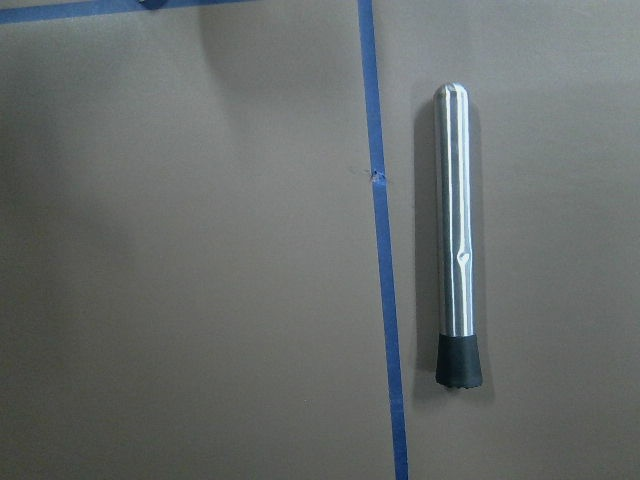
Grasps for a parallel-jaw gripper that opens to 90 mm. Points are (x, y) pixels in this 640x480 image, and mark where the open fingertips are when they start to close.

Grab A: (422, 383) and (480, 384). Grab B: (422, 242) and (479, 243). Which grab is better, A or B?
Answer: B

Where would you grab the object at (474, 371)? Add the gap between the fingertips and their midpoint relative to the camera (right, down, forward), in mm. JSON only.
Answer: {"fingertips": [[421, 237], [481, 236]], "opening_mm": 42, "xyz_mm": [93, -4, 331]}

